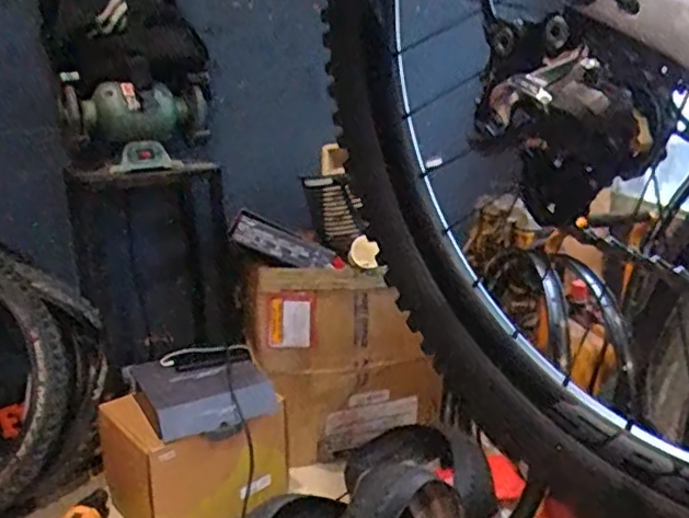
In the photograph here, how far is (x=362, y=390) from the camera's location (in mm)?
1540

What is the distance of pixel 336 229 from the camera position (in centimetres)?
161.9

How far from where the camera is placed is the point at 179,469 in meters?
1.307

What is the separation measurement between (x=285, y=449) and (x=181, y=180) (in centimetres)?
65.5

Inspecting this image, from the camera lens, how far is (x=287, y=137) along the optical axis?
1605 millimetres

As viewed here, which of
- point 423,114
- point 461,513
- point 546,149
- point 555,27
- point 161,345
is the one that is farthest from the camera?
point 161,345

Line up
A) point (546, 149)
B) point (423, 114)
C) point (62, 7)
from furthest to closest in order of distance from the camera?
1. point (62, 7)
2. point (423, 114)
3. point (546, 149)

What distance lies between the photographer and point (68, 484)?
1.438 metres

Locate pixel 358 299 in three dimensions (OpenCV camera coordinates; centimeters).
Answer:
(3.2, 9.1, 147.0)

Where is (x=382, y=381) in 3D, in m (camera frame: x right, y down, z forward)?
(0.090, 0.290, 1.555)

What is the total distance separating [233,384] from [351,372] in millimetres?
271

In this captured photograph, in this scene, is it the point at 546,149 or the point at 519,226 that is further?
the point at 519,226

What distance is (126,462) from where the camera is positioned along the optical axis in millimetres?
1461

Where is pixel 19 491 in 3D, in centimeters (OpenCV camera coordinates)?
(-67.0, 47.8, 135.2)

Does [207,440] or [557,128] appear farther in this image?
[207,440]

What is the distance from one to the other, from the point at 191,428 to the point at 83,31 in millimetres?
808

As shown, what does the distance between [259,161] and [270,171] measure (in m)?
0.037

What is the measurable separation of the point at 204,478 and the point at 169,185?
0.657 meters

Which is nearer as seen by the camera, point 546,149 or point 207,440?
point 546,149

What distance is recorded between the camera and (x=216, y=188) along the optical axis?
5.176 feet

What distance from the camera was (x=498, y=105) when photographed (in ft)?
1.103

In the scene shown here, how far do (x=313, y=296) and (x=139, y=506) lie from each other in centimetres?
62.6

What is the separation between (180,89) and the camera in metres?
1.474
